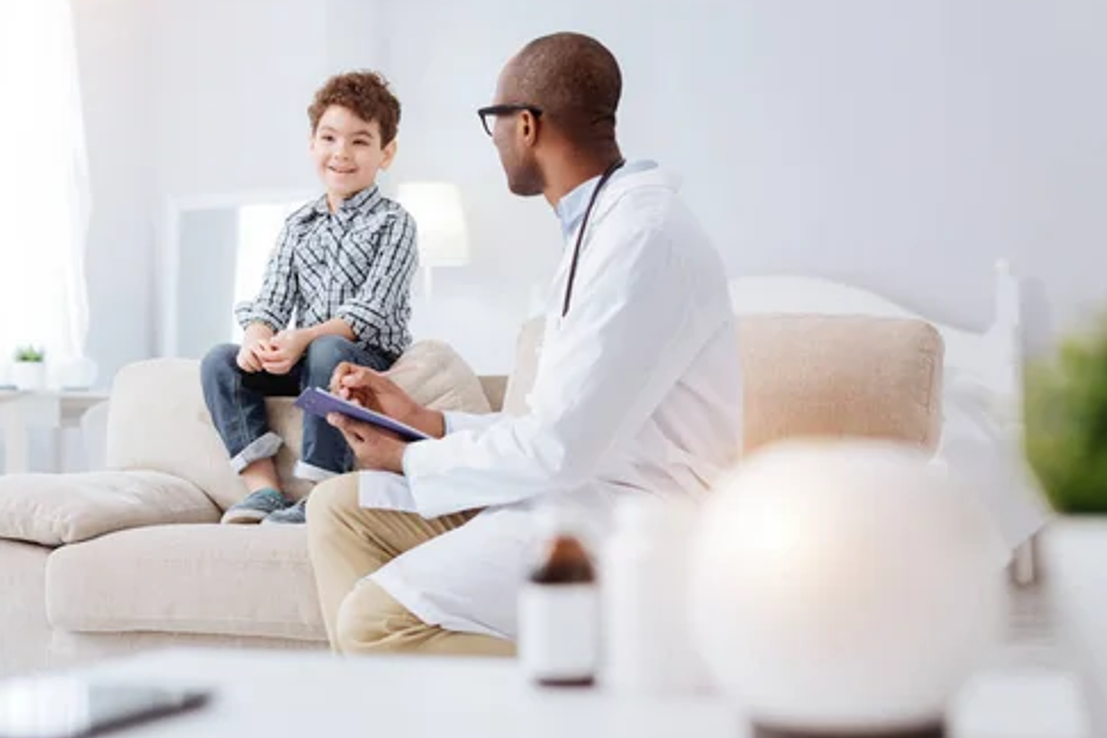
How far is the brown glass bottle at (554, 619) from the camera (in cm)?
128.1
